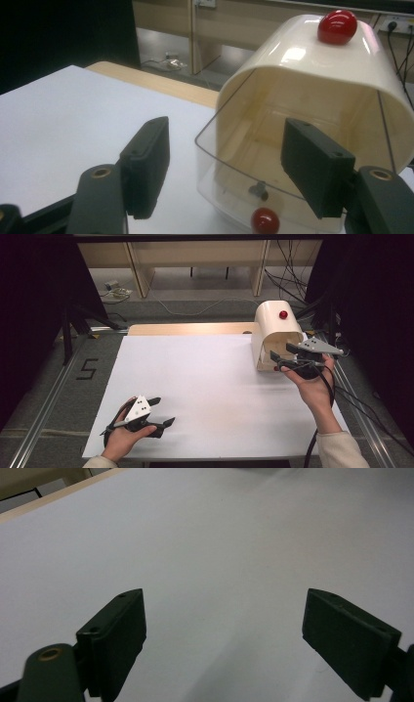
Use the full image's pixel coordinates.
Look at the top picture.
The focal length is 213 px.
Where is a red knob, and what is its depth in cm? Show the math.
Position in the image: (265, 221)
Edge pixels: (251, 221), (278, 221)
Apparent size = 278 − 251 = 27 px
Actual size ≈ 1.6 cm
Depth = focal length × actual size / apparent size = 213 × 1.6 / 27 = 12.6 cm
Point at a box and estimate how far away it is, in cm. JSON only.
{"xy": [312, 98], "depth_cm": 27.3}
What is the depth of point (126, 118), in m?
0.43
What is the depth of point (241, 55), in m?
2.33
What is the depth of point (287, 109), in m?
0.28
